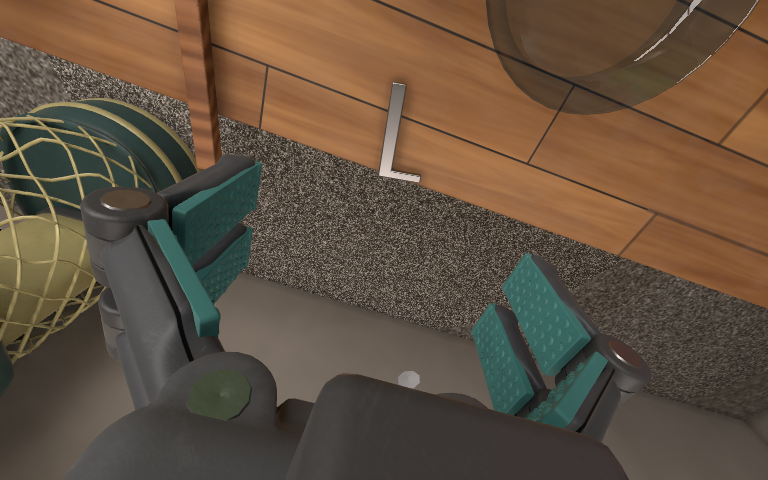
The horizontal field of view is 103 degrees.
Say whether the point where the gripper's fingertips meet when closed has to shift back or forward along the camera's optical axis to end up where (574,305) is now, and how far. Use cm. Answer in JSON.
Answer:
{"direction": "back", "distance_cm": 3.2}

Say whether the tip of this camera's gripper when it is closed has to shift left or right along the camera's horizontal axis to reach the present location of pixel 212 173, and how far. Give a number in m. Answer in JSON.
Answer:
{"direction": "left", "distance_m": 0.053}

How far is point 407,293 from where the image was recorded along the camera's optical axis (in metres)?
1.404

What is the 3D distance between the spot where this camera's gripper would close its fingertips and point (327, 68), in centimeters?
27.8

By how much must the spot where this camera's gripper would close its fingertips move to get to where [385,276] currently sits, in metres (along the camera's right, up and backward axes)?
(0.008, -0.155, -1.227)

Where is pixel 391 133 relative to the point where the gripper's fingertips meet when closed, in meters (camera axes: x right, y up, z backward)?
(0.010, 0.130, -0.214)

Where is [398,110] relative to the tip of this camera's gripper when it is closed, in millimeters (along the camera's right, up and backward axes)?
(17, 151, -201)

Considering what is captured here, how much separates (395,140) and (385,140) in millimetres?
12

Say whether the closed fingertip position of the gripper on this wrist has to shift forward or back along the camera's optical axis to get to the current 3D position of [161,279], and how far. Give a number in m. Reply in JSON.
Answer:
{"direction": "back", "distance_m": 0.077}

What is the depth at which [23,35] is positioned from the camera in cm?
32.8

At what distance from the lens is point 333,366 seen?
115.9cm

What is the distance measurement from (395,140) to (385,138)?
0.039ft

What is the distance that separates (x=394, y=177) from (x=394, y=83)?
10.3cm

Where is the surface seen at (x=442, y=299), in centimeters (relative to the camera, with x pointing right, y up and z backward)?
(27.0, -27.4, -141.1)

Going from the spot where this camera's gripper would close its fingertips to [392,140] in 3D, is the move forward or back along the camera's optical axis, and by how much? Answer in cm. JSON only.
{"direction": "forward", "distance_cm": 21.8}

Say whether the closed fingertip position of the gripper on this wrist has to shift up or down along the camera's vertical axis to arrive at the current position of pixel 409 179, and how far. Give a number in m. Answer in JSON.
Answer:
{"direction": "up", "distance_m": 0.082}

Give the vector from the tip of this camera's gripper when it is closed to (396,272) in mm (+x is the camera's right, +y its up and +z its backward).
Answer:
(56, -135, -1212)

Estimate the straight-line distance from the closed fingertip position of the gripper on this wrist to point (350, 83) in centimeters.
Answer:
26.9

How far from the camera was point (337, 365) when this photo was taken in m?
1.168

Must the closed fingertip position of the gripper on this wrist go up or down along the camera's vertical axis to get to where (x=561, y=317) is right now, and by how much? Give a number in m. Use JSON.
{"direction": "down", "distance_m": 0.018}
